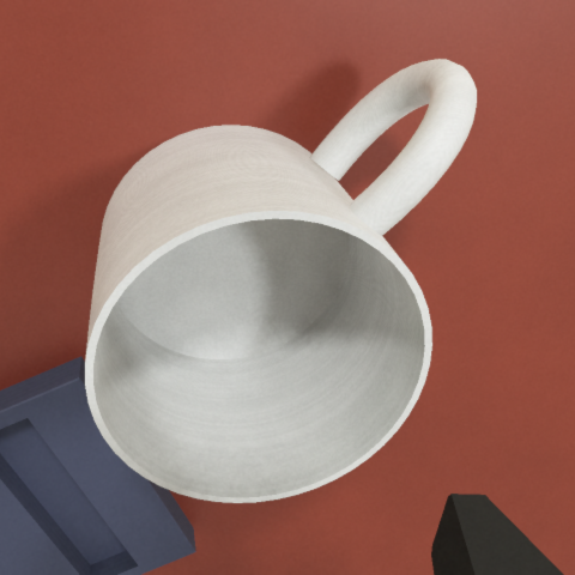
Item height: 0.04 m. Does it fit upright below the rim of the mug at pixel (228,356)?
yes
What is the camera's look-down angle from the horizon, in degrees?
59 degrees
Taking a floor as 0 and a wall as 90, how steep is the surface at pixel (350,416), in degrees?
90 degrees
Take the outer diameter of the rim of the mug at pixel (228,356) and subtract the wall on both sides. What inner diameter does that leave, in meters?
0.07 m
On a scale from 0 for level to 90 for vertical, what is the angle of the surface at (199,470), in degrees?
90 degrees
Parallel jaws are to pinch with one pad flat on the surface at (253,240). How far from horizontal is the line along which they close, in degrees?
90 degrees
